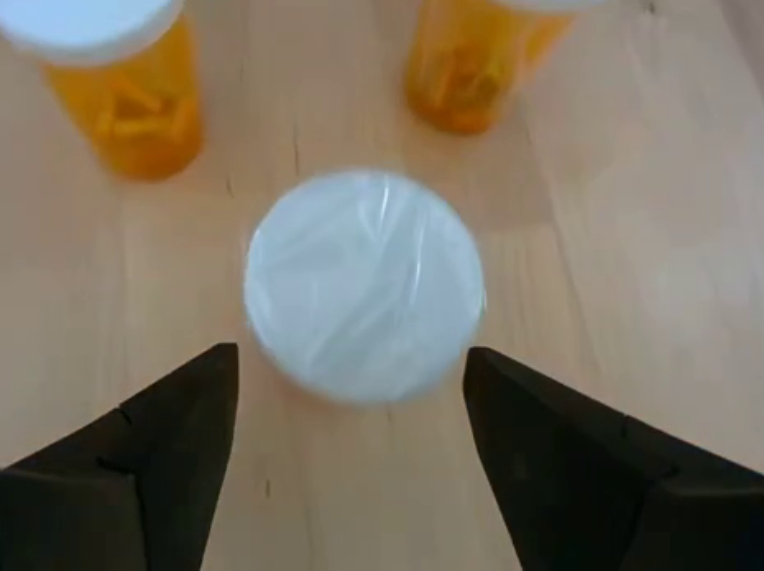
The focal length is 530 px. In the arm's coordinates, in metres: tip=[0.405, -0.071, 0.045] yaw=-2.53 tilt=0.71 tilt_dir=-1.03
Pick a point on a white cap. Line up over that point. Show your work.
White cap: at (363, 287)
Spot straight below the gripper: (356, 373)
Offset right in the image ≈ 0.000 m
Offset up in the image ≈ 0.014 m
Image right, in the arm's axes = (cos(yaw), sin(yaw)) = (cos(-2.53), sin(-2.53)) = (-0.819, -0.574)
Image up, in the arm's axes = (-sin(yaw), cos(yaw)) = (0.574, -0.819)
Move = offset right * image right + offset up * image up = 0.000 * (-0.819, -0.574) + 0.014 * (0.574, -0.819) = (0.008, -0.011) m
Goal = tip + move = (0.405, -0.071) + (0.008, -0.011) = (0.413, -0.082) m
Distance to move = sqrt(0.008^2 + (-0.011)^2) = 0.014 m
Lined up before moving (within 0.02 m)? 0.014 < 0.02, so yes
